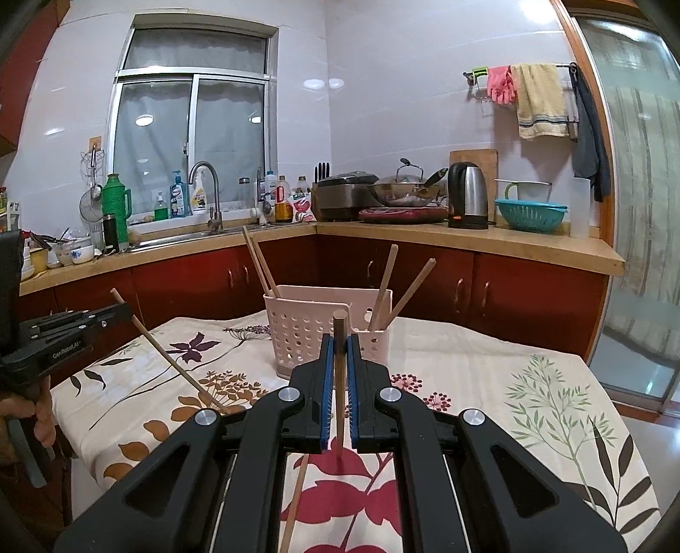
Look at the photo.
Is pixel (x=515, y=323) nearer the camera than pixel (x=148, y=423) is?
No

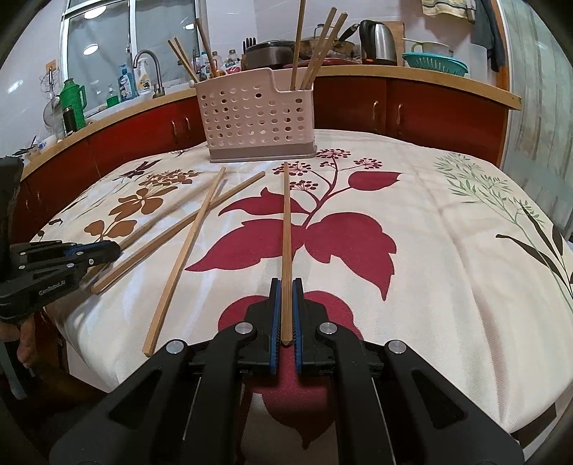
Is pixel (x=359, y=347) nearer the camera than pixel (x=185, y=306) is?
Yes

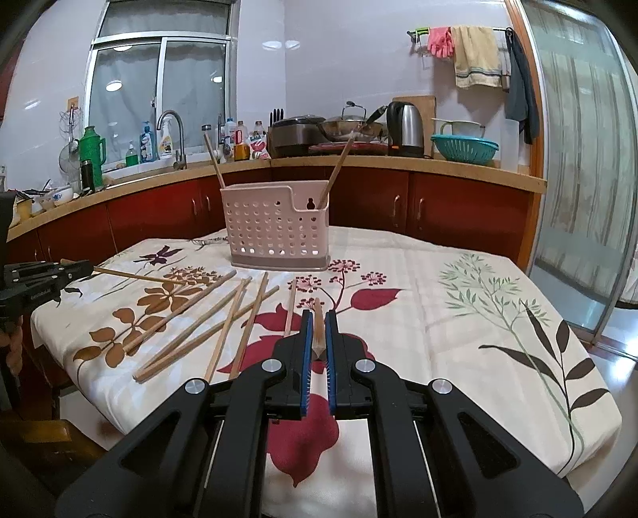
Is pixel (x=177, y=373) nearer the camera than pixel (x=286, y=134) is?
Yes

